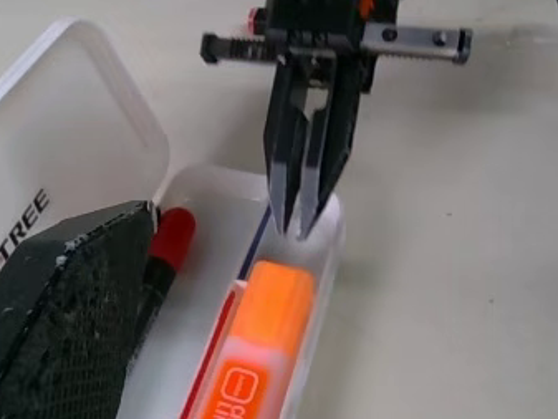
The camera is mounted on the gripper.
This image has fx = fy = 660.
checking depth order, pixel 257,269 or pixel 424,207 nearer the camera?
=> Pixel 257,269
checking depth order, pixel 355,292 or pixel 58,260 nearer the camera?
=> Pixel 58,260
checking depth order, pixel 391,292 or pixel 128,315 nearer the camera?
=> Pixel 128,315
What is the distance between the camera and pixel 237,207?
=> Around 31.8 cm
